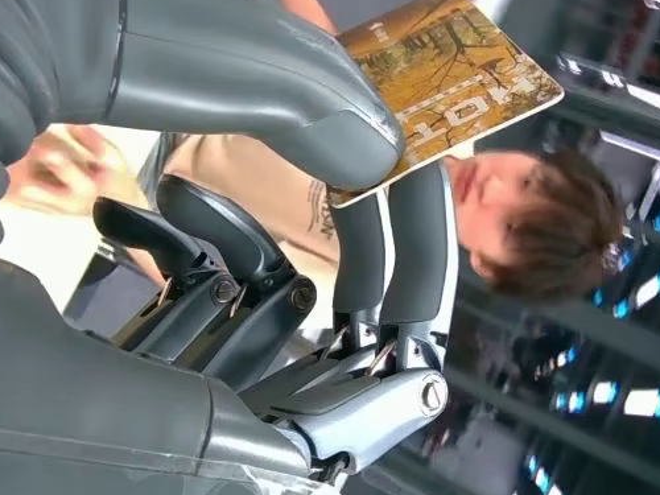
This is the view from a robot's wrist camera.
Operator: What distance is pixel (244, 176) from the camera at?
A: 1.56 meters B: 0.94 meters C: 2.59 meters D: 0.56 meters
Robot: B
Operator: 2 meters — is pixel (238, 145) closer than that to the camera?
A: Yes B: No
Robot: A
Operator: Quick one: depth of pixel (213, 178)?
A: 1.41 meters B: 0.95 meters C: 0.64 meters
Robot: B
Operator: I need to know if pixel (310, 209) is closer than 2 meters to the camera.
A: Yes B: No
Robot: A
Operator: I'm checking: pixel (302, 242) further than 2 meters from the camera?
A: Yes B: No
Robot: B
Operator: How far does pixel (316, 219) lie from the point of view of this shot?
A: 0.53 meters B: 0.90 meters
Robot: B
